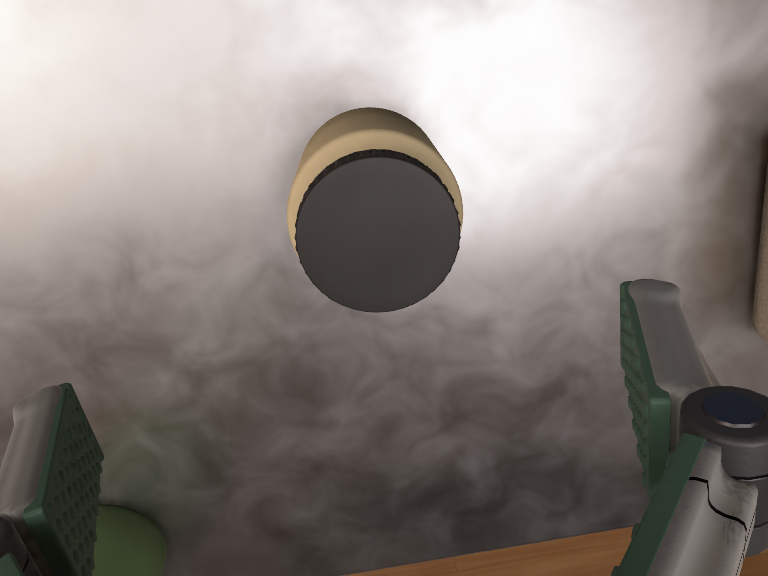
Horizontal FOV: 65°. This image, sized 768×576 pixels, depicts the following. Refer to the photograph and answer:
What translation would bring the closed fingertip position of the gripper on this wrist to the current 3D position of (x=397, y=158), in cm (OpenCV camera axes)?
(1.5, -8.5, 13.6)

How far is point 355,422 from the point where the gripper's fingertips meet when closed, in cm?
36.7

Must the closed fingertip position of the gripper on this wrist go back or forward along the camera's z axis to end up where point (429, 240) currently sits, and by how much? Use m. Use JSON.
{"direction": "forward", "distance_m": 0.154}

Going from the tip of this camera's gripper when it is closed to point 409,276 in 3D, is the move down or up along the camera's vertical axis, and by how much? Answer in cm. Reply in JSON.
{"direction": "up", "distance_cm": 2.8}

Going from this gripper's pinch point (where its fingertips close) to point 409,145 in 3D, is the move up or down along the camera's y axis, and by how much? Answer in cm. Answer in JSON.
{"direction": "up", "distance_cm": 9.7}

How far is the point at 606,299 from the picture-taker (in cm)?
47.7

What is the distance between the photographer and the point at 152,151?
0.41 metres

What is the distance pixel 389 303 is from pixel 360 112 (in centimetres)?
13.3

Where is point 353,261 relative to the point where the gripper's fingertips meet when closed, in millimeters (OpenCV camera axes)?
(-8, -35, 156)

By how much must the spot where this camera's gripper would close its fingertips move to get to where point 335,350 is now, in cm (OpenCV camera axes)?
(-3.1, 2.8, 32.5)

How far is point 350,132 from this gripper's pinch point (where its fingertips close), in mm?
194

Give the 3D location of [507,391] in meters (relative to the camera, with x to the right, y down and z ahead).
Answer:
(0.104, 0.087, 0.507)

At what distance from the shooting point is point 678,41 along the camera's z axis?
0.40m

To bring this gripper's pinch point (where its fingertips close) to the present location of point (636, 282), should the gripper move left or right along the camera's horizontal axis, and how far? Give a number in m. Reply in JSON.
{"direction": "right", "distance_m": 0.069}

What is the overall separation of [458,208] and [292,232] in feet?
0.31

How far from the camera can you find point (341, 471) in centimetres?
53.2

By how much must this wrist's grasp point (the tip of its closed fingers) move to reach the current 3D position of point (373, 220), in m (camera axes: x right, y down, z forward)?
(0.003, -0.056, 0.148)

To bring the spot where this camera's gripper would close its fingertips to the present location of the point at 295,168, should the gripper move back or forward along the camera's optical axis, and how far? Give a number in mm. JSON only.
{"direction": "forward", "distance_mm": 265}

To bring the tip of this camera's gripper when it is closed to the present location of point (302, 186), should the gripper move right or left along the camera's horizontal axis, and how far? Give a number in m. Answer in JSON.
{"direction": "left", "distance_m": 0.036}
